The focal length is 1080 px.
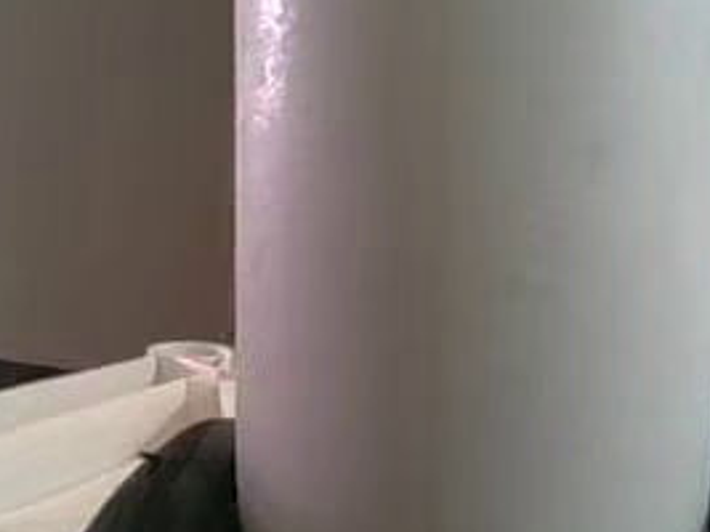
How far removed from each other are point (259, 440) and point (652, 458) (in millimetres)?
25

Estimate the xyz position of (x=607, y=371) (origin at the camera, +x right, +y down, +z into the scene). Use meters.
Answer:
(0.015, 0.006, 0.064)

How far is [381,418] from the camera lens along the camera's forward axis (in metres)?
0.063

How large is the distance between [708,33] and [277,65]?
2.7 centimetres

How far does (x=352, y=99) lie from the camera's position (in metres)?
0.065

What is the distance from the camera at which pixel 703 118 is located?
68mm

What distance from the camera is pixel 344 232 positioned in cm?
6.5

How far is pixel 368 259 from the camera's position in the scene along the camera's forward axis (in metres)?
0.063

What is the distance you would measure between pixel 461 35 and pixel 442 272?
13 millimetres

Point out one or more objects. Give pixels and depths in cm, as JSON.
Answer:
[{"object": "leg", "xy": [477, 349], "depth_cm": 6.2}]

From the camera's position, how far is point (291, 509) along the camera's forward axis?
0.068 m

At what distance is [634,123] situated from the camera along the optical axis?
6.4cm

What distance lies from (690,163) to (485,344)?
1.8 centimetres

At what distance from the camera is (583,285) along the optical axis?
0.063 metres

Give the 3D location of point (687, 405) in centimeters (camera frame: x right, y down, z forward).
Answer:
(2.1, 0.9, 6.8)
